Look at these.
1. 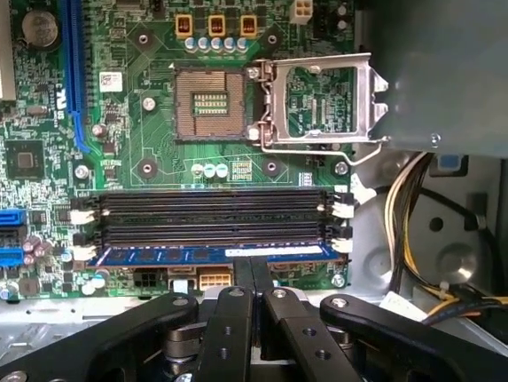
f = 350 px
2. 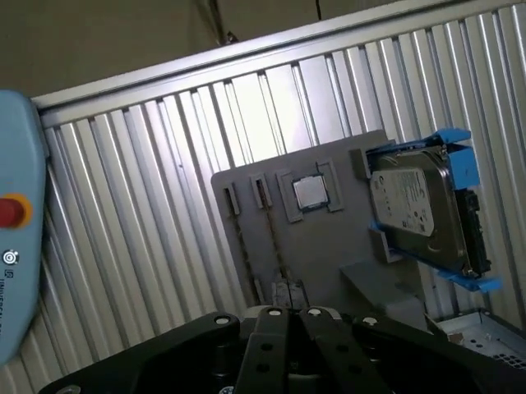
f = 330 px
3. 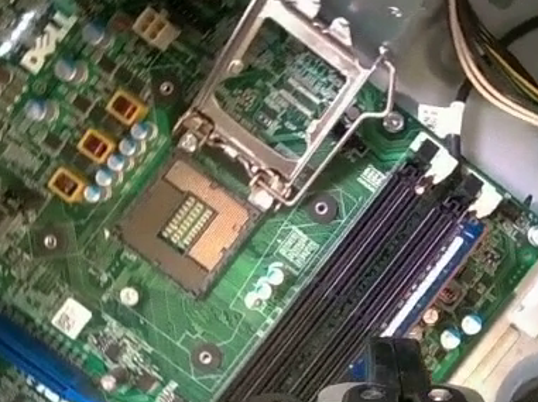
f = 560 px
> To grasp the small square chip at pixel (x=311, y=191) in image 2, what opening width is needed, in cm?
3.4 cm
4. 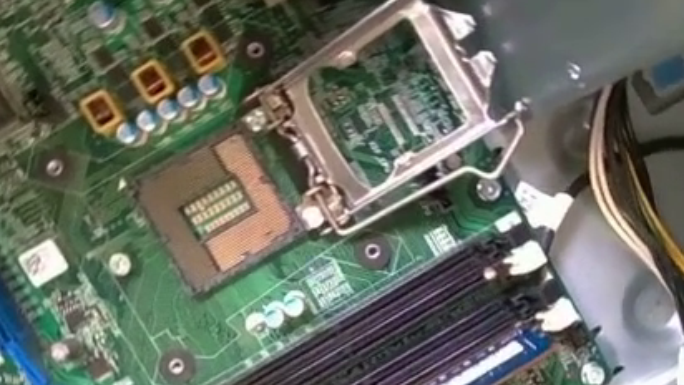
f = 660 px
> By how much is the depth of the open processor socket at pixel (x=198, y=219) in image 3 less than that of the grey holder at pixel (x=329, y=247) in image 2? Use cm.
15.9 cm
